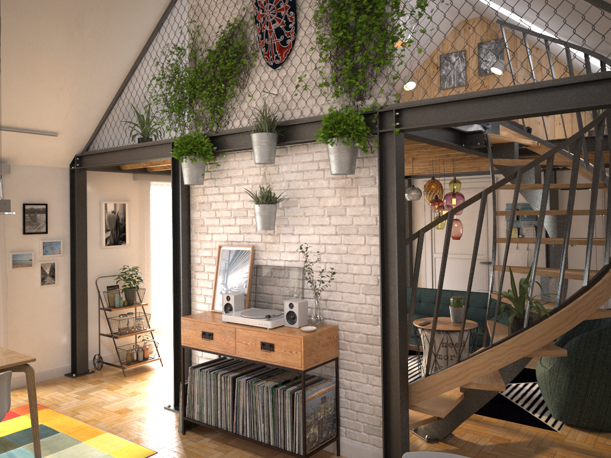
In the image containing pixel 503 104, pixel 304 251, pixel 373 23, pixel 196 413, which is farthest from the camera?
pixel 196 413

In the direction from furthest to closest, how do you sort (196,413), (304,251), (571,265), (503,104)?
1. (571,265)
2. (196,413)
3. (304,251)
4. (503,104)

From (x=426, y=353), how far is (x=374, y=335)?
76.6 inches

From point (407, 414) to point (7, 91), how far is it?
4453 millimetres

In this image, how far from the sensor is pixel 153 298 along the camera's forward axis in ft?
22.7

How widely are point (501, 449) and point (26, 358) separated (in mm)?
3612

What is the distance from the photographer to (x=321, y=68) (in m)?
4.06

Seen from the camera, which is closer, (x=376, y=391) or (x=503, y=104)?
(x=503, y=104)

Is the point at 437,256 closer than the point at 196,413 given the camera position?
No

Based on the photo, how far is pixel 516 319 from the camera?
3.61 m

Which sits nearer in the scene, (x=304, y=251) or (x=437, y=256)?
(x=304, y=251)

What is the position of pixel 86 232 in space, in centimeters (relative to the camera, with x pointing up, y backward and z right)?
(-30, -609, -253)

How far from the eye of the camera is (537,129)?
7.54 metres

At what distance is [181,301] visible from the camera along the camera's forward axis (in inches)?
196

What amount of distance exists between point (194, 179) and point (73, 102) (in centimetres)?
183

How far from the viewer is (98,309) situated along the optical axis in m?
6.26

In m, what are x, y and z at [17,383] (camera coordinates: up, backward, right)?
(-1.87, -5.60, -3.05)

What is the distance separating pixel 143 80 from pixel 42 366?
3328 millimetres

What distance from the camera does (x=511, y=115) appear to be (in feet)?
10.2

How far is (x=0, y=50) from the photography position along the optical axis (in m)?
4.56

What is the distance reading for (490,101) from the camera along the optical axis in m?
3.24

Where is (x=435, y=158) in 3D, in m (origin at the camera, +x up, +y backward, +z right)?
(0.52, -5.79, 1.43)

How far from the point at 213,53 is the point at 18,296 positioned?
3369 millimetres
